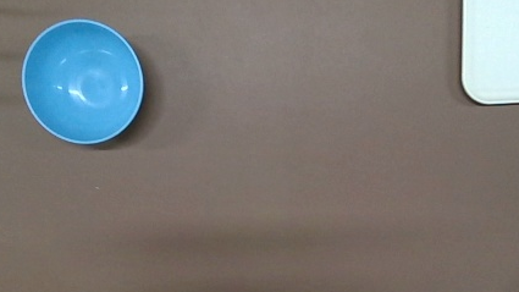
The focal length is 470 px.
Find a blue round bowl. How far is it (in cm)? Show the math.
Pixel: (81, 67)
Edge pixels: (83, 20), (83, 143)
Apparent size = 143 - 20 = 123 px
Physical size: about 13.7 cm
Depth = focal length * physical size / apparent size = 470 * 13.7 / 123 = 52.3 cm
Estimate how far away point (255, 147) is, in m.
0.581
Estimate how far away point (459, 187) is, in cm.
58.7
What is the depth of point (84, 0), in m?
0.555
